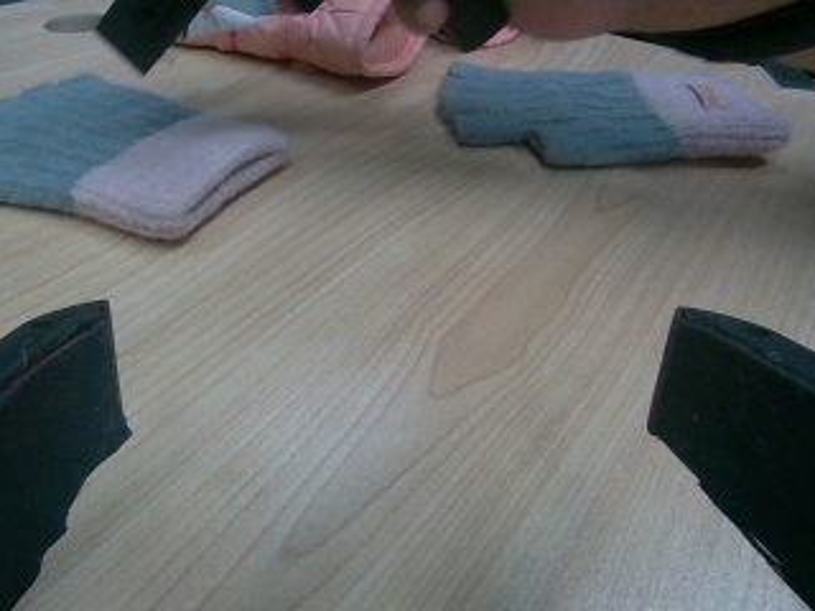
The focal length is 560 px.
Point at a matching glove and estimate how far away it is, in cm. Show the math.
Pixel: (609, 115)
Opposite edges: (439, 110), (787, 130)
Apparent size = sqrt((787 - 439)^2 + (130 - 110)^2) = 349 px
Actual size ≈ 16.2 cm
Depth = focal length * actual size / apparent size = 560 * 16.2 / 349 = 26.0 cm
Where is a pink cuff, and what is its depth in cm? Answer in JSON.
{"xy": [177, 174], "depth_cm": 21.9}
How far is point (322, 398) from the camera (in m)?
0.16
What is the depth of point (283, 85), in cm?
32.4
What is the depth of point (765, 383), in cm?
6.9
